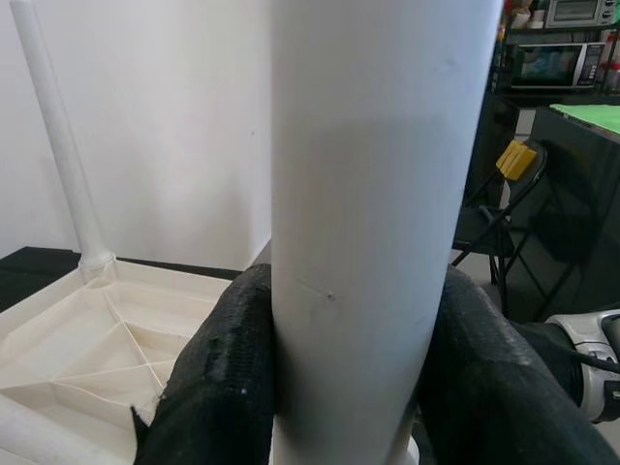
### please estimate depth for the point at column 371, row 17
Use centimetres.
Roughly 5.2 centimetres from the viewpoint.

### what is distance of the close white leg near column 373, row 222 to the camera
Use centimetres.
5.7 centimetres.

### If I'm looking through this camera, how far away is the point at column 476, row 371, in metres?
It's 0.059 metres away.

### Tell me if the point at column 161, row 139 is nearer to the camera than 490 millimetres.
nope

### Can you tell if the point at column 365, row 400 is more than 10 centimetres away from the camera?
nope

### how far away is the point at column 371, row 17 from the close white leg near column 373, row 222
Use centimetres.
Around 2.8 centimetres, point to point.

